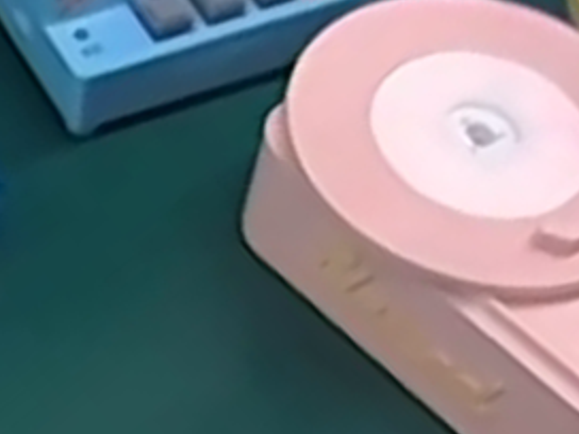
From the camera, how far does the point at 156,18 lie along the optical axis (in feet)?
1.520

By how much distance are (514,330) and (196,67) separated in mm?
131

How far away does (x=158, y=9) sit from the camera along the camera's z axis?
1.522 feet

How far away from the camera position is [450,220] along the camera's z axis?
404mm

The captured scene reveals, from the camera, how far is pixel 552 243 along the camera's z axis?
401 millimetres

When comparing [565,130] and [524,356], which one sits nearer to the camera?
[524,356]

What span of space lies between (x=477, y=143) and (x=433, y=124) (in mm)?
13

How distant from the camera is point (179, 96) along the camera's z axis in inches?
18.45

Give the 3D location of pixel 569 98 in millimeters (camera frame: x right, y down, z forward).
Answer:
(75, -32, 438)

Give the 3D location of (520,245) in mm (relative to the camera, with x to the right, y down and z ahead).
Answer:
(56, 7, 400)

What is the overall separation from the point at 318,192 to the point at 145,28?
85mm

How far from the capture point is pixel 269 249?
1.459ft

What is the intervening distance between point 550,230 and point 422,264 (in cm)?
3.3

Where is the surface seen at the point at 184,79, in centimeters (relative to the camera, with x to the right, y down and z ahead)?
(-3.1, -4.0, 46.7)

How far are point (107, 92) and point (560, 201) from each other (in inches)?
5.20

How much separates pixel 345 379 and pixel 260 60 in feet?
0.329

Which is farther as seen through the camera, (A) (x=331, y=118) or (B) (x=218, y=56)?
(B) (x=218, y=56)

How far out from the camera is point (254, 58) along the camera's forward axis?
475 millimetres

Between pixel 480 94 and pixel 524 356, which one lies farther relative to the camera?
pixel 480 94

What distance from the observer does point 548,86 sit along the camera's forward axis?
440mm

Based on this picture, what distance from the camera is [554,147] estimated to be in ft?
1.406
